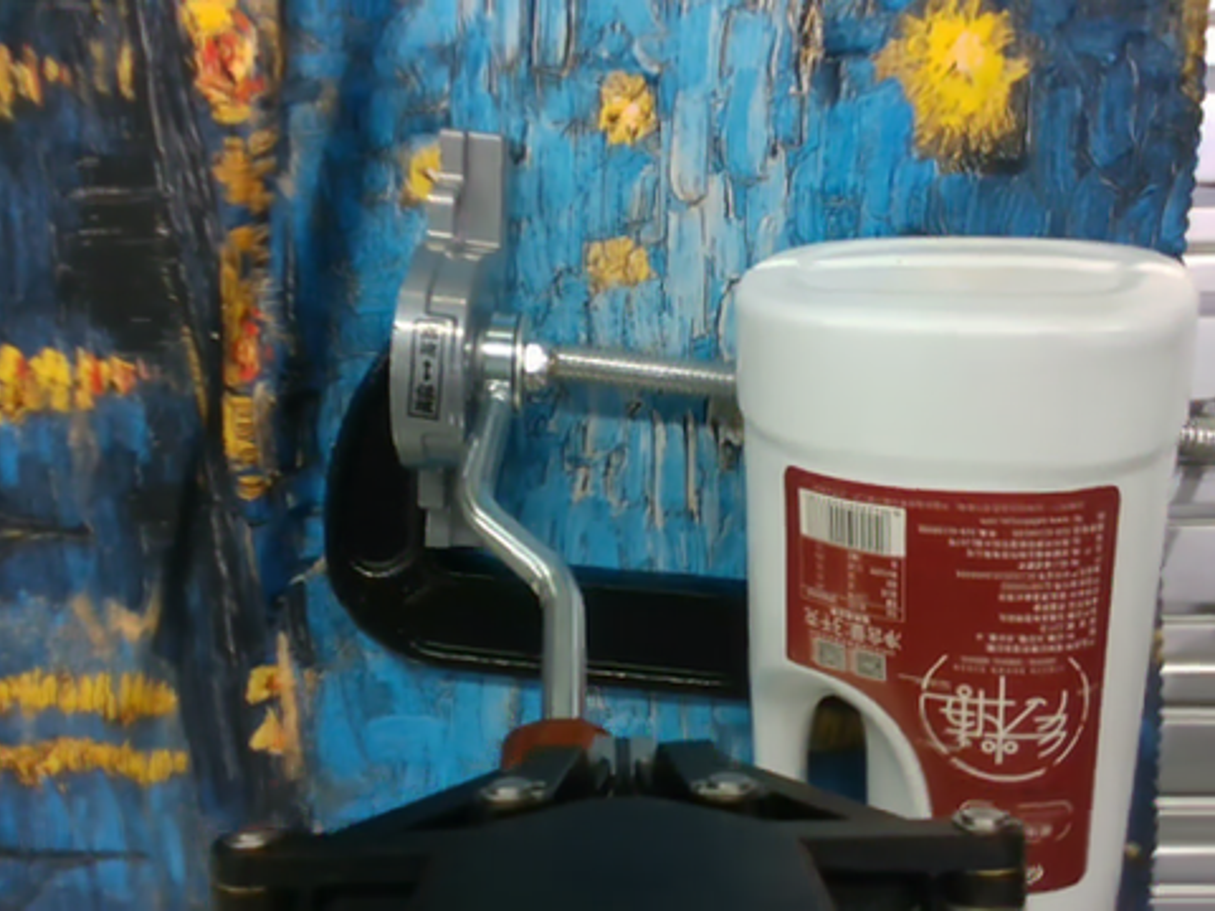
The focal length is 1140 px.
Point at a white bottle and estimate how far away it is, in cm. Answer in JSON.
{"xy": [968, 365], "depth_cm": 29.8}
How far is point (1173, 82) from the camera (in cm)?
40.0
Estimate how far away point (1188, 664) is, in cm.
45.5
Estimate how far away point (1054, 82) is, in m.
0.403
